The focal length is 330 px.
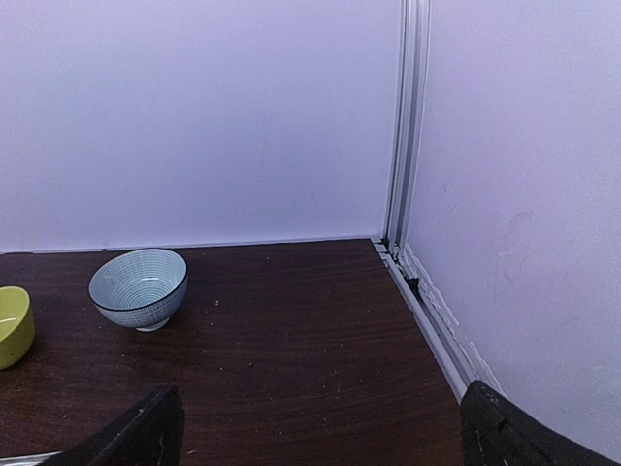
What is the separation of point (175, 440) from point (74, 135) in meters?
0.491

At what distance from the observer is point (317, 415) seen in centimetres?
24.2

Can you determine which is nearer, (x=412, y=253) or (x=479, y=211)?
(x=479, y=211)

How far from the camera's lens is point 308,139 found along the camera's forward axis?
45.4 cm

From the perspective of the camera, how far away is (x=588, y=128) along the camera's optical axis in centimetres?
17.4

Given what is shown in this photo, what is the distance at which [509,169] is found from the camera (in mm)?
271

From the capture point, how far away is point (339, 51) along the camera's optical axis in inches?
15.88

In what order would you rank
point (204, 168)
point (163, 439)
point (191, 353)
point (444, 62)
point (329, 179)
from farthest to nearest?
point (329, 179)
point (204, 168)
point (444, 62)
point (191, 353)
point (163, 439)

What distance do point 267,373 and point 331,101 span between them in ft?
1.157

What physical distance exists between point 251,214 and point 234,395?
29.3 centimetres

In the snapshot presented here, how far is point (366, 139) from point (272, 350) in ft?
1.049

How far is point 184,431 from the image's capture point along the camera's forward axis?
21.8cm

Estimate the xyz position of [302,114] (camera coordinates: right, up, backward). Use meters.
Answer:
(-0.018, 0.162, -0.437)

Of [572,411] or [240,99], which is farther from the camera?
[240,99]

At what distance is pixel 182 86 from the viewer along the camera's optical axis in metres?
0.394

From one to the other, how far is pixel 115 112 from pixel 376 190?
0.412 metres

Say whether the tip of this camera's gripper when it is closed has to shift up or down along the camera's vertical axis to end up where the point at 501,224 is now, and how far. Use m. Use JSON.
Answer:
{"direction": "up", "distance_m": 0.061}

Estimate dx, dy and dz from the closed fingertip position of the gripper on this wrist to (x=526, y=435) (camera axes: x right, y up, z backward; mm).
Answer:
(48, 7, 37)

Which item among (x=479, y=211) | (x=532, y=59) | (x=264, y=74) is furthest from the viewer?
(x=264, y=74)

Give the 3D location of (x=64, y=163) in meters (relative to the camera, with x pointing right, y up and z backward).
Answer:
(-0.393, 0.106, -0.405)

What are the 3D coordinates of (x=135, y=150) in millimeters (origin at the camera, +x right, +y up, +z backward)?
(-262, 116, -420)

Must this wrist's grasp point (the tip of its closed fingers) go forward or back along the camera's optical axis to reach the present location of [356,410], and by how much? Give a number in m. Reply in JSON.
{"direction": "forward", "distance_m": 0.154}

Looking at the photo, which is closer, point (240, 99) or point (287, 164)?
point (240, 99)

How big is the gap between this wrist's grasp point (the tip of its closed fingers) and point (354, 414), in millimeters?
182

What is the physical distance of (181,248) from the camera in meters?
0.487

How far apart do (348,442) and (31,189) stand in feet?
1.932

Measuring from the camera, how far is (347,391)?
0.867 ft
